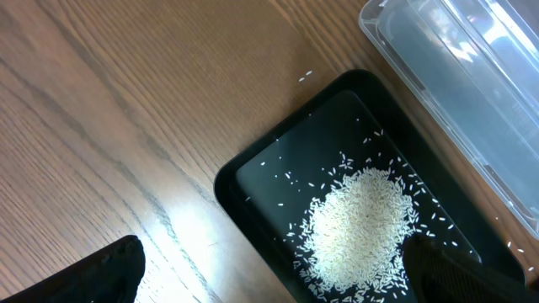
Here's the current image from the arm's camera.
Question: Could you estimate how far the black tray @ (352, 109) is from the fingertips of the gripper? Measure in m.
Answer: 0.226

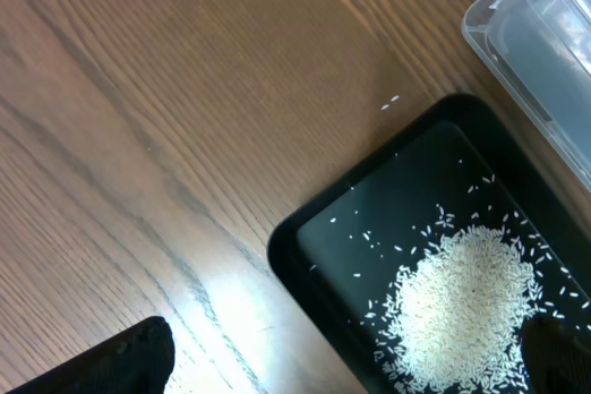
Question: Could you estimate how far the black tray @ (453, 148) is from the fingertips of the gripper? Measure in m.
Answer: 0.227

